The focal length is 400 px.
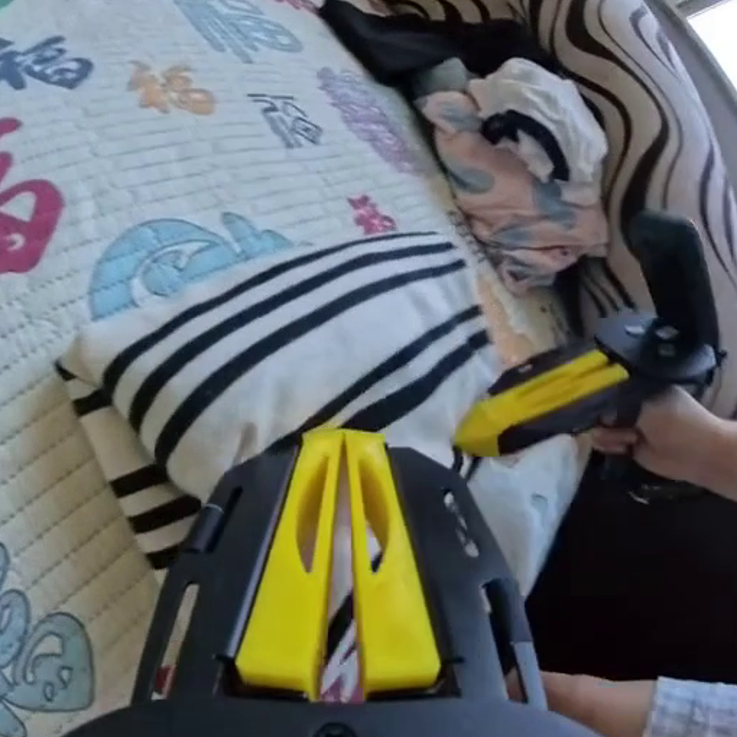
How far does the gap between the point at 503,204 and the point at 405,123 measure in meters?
0.17

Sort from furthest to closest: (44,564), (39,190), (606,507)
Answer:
1. (606,507)
2. (39,190)
3. (44,564)

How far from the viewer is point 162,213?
227 millimetres

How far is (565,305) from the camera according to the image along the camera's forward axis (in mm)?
633

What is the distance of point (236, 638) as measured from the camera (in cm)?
5.8

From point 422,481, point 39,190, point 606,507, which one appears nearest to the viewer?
point 422,481

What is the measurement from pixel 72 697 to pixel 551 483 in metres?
0.47

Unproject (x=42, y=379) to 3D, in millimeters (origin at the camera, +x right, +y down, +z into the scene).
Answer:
(-156, 0, 157)

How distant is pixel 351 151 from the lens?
0.39m

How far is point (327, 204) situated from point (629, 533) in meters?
0.72

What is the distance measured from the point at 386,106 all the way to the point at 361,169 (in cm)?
18.5

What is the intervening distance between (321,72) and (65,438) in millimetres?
472

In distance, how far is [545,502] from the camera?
410 mm

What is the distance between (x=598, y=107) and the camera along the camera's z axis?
0.51 m

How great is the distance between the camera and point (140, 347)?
15.5 cm

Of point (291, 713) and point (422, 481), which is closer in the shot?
point (291, 713)

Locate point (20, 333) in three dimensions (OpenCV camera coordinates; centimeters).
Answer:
(-16.9, -2.3, 15.4)

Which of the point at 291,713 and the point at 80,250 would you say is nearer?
the point at 291,713

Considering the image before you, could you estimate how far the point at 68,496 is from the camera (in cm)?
14.9

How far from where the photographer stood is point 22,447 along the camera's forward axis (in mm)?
141

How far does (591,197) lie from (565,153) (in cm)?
8.2

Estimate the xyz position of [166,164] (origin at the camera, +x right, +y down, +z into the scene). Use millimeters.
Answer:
(-134, -144, 240)
